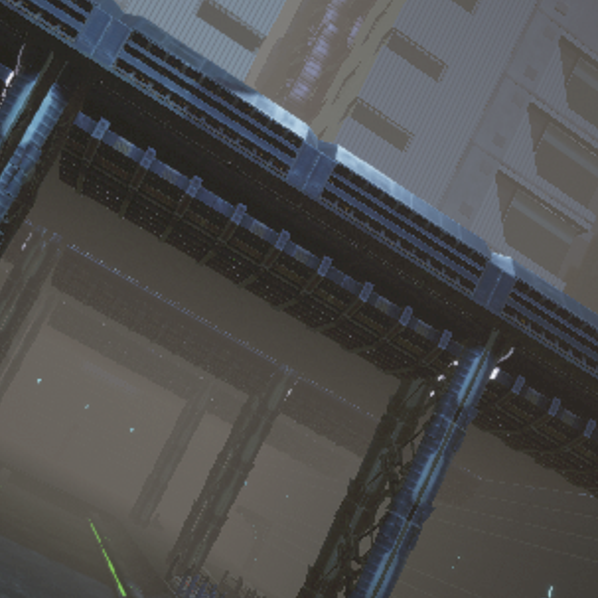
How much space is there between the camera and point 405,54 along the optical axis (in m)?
51.7

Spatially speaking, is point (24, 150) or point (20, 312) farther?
point (20, 312)

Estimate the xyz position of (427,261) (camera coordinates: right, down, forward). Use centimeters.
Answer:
(321, -82, 1830)

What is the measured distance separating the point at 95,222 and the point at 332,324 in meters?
12.2

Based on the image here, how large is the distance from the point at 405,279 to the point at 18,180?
10.3 metres

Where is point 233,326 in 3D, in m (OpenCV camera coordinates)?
(-3.27, 1.44, 30.63)

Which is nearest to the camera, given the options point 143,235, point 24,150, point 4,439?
point 24,150

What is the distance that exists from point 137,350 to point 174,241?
28205 millimetres

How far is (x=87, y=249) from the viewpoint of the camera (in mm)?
29524

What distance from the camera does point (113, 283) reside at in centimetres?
3019

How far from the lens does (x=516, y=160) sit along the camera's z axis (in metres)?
53.7

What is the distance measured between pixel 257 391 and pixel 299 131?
1776cm

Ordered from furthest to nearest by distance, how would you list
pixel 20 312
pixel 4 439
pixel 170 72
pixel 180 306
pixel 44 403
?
1. pixel 44 403
2. pixel 4 439
3. pixel 180 306
4. pixel 20 312
5. pixel 170 72

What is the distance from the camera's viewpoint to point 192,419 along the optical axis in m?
45.3

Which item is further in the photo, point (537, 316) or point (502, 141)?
point (502, 141)

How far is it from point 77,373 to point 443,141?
145 feet

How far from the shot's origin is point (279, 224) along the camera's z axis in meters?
17.4

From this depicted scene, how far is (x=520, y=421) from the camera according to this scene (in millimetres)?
19912

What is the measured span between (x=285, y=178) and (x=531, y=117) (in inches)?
1713

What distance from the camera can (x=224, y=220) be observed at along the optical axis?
55.9 ft

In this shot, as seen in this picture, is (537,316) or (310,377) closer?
(537,316)

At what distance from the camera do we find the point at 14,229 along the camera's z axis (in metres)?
17.1

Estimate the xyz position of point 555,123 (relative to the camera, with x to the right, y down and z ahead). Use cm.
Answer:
(1857, -1256, 5603)
